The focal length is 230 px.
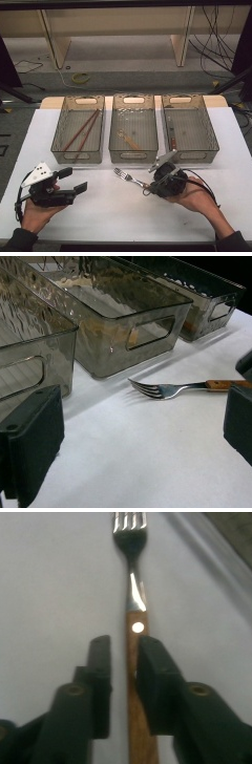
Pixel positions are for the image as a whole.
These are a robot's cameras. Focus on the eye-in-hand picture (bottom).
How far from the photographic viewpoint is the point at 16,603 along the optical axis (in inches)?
5.80

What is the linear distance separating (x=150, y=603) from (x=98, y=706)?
9.2cm

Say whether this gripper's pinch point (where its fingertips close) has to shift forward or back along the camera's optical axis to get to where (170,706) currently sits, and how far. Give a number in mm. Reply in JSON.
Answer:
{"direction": "back", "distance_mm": 39}

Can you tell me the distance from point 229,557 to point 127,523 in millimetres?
74

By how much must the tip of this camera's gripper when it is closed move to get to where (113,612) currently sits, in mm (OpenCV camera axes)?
(-6, -23, 36)

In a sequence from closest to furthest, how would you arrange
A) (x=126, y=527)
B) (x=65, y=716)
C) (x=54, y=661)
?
(x=65, y=716)
(x=54, y=661)
(x=126, y=527)

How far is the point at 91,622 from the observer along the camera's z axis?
0.147 meters

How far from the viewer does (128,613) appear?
13.3 centimetres

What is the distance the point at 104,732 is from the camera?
7.7 centimetres

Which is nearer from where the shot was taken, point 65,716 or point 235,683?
point 65,716

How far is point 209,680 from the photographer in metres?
0.142

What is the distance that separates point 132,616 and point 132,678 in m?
0.034

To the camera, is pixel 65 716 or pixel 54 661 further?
pixel 54 661

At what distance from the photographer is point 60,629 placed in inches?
5.70

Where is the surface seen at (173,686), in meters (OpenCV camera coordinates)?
(0.015, 0.015, 0.073)

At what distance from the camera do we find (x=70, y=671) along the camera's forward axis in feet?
0.456

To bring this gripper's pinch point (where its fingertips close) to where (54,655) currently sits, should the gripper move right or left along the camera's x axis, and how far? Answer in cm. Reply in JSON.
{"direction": "left", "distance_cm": 4.2}

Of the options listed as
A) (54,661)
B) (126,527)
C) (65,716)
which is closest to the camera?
(65,716)

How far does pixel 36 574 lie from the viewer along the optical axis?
15.3 cm

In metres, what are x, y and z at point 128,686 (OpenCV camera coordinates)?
(0.001, 0.025, 0.119)

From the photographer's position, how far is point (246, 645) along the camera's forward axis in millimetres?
148

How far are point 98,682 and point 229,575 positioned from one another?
0.416 ft

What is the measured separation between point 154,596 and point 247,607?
0.060 metres

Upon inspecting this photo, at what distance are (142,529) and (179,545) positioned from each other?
29 millimetres

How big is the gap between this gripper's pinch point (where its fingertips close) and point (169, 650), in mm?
43

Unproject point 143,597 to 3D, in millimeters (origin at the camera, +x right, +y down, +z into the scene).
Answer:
(11, -27, 152)
